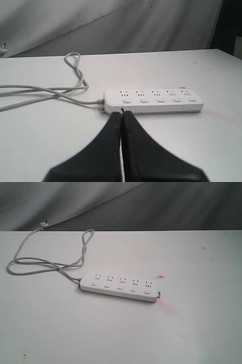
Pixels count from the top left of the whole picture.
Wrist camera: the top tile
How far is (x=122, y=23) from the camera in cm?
94.7

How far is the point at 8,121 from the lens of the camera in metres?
0.366

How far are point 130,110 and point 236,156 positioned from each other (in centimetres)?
22.0

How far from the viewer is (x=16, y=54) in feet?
2.652

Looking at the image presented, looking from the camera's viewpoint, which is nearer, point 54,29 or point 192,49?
point 54,29

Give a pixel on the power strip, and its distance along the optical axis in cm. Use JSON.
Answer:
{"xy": [153, 101], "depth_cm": 43.2}

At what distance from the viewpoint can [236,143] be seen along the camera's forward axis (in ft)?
1.274

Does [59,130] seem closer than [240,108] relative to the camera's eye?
Yes

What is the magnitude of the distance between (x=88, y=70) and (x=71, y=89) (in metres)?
0.134

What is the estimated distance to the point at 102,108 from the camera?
0.424 m

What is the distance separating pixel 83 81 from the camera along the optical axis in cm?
52.2

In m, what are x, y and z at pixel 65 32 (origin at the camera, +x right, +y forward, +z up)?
(-0.249, 0.852, 0.226)

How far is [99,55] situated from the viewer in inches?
27.58

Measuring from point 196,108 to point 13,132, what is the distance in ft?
1.295

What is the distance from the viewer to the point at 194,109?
0.453 meters

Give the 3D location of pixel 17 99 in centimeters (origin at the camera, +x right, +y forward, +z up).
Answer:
(-23.3, 42.4, -3.9)

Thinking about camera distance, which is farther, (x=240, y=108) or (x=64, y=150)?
(x=240, y=108)

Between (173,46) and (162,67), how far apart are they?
516 mm
